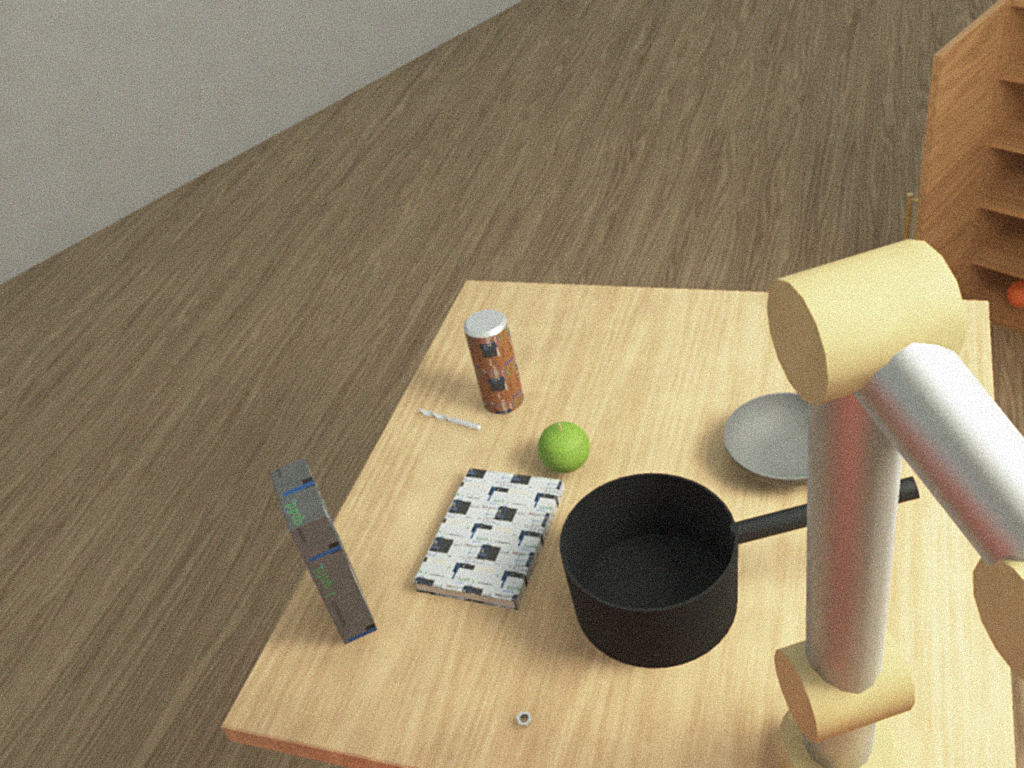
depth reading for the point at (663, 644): 0.92 metres
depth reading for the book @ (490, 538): 1.09 metres
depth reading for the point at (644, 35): 3.71 metres
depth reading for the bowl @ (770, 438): 1.15 metres
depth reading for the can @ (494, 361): 1.20 metres
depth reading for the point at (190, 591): 2.03 metres
